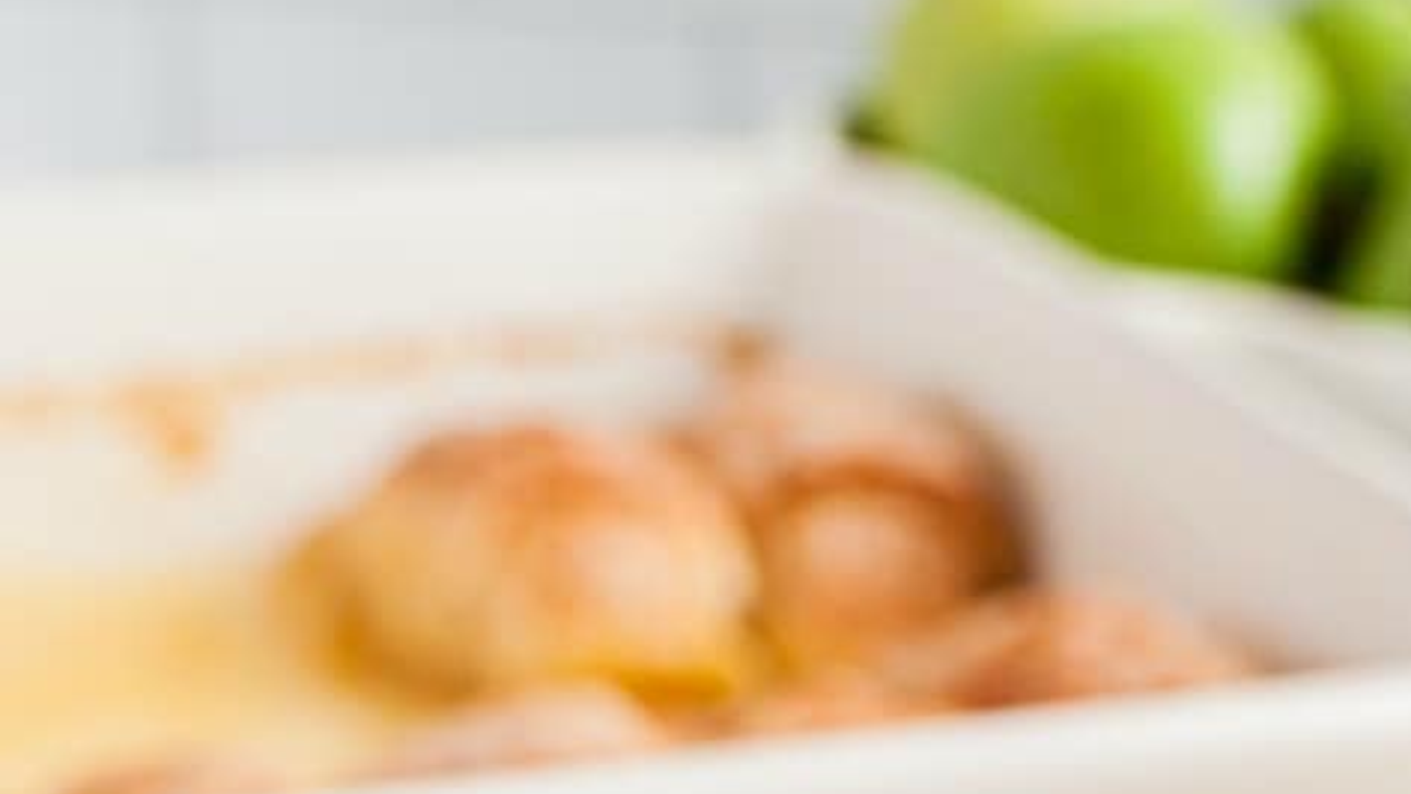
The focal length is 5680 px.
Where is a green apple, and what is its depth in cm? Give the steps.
Position in the image: (1155, 141)
Opposite edges: (944, 123), (1328, 153)
Apparent size = √((1328 - 944)² + (153 - 123)²) = 385 px
True size ≈ 6.5 cm
Distance from the camera = focal length × true size / apparent size = 5680 × 6.5 / 385 = 95.9 cm
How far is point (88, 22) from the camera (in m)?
1.297
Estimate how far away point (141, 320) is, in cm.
90.0
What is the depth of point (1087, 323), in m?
0.861
